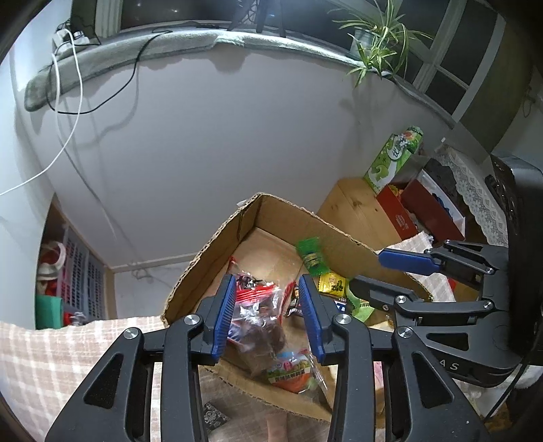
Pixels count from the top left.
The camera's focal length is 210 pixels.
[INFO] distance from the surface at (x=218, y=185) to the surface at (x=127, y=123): 31.5 cm
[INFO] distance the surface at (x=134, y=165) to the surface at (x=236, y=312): 44.8 cm
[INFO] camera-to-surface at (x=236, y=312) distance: 15.5 cm
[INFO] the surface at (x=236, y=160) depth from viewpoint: 53.2 cm
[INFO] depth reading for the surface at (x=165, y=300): 78.0 cm
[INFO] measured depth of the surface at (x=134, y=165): 41.5 cm
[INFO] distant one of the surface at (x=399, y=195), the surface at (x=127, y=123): The surface at (x=399, y=195)
